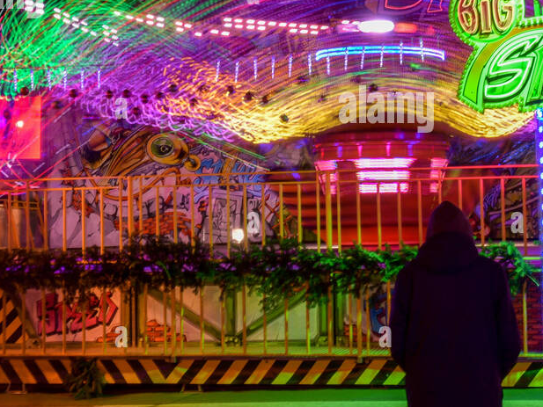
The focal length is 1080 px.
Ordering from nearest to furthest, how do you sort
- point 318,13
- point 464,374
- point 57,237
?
point 464,374 → point 318,13 → point 57,237

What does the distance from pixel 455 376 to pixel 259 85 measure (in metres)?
12.3

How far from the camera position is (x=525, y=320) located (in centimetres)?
1145

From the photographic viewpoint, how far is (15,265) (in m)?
12.5

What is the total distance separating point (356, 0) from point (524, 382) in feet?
21.3

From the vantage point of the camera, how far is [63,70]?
14.8m

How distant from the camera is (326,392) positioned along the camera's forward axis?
11783 mm

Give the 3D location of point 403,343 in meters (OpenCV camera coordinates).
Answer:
(0.70, 0.75, 5.75)

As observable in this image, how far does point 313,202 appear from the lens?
1742 cm

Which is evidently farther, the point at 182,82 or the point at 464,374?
the point at 182,82

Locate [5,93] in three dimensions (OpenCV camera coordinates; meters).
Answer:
(-3.42, -1.43, 14.35)

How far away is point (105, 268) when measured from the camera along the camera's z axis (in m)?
12.3

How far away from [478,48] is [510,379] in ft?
11.5

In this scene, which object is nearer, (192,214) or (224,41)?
(192,214)

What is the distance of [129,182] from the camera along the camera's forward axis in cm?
1221

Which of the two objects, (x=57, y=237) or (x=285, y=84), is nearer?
(x=285, y=84)

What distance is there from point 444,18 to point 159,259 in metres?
6.31

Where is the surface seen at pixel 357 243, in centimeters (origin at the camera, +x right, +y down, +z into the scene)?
(95, 45, 1187)

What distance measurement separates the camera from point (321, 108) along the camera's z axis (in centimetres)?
1797

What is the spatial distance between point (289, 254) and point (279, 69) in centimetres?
621

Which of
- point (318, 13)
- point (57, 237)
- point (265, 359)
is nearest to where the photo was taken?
point (265, 359)

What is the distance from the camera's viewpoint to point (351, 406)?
1074 cm

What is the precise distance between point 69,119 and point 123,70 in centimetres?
530
